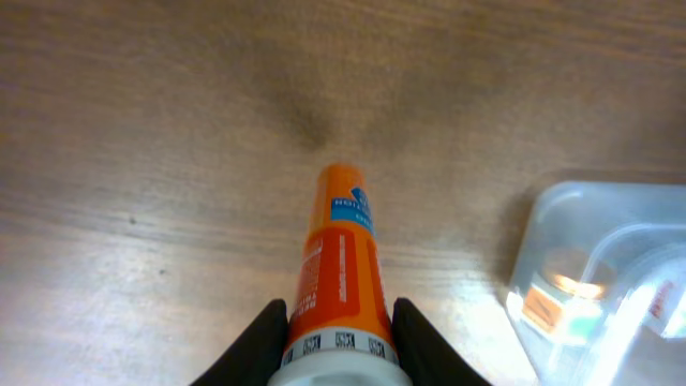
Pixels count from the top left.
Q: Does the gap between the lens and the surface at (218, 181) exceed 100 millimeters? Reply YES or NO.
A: YES
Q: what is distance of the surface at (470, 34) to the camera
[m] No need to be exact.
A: 0.19 meters
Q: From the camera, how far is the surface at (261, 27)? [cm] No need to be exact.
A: 19 centimeters
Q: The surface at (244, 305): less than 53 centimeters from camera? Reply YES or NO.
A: YES
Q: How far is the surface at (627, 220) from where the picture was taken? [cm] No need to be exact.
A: 17 centimeters
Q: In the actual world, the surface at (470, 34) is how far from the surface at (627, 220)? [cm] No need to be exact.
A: 12 centimeters
